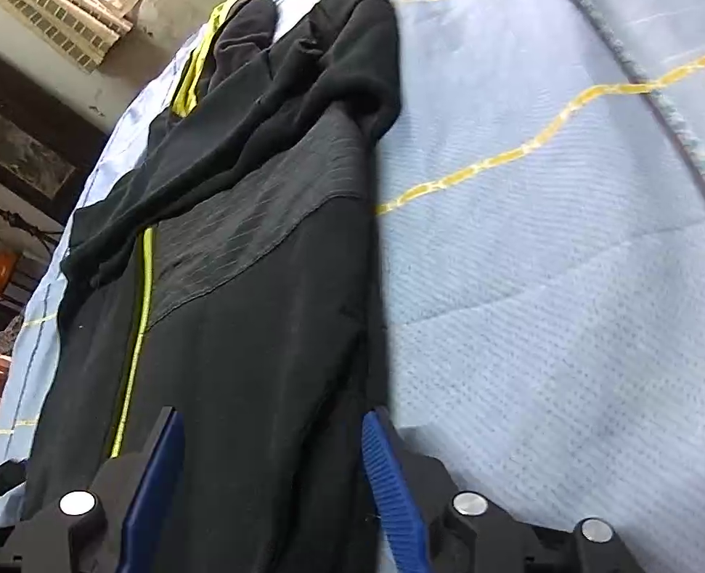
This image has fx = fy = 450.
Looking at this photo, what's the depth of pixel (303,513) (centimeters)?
Around 12.1 cm.
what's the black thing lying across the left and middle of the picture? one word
Jacket
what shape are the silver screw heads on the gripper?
Round, flat discs
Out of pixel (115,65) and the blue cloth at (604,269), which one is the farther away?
Pixel (115,65).
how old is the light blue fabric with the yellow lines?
Can't tell its age from a photo.
